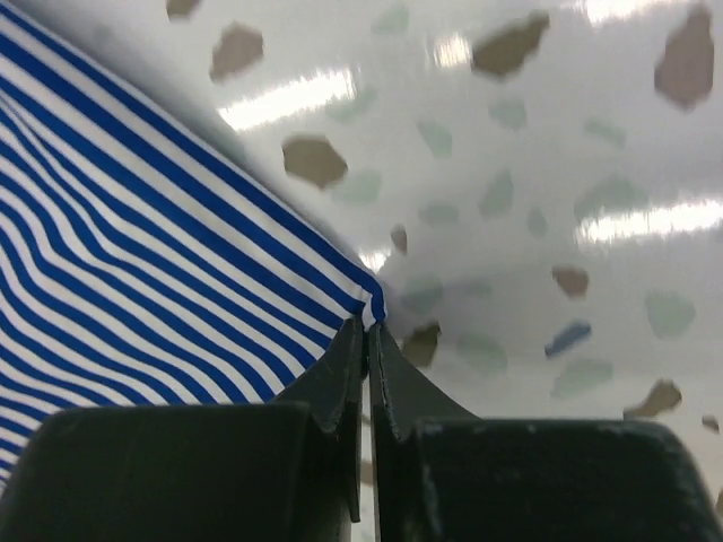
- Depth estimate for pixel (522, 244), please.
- 5.1in
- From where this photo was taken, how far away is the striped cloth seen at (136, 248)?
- 6.1in
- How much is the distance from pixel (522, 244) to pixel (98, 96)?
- 5.4in
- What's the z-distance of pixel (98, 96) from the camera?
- 5.3in
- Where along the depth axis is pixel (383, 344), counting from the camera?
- 4.6in
